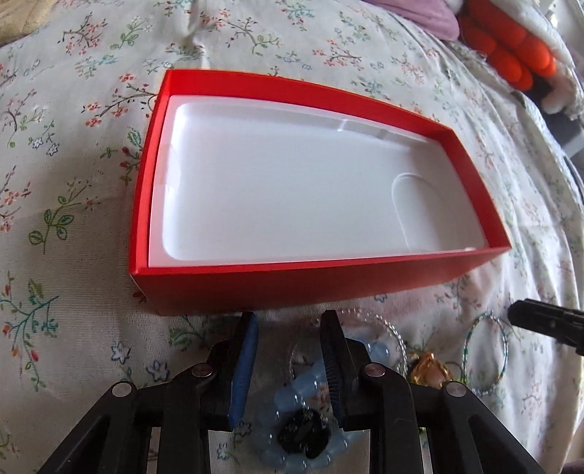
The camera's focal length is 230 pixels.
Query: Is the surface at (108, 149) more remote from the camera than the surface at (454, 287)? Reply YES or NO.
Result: NO
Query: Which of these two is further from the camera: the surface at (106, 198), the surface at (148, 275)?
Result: The surface at (106, 198)
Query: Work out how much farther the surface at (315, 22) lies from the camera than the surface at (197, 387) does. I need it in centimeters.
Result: 15.3 cm
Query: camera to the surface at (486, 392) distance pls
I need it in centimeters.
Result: 13.4 cm
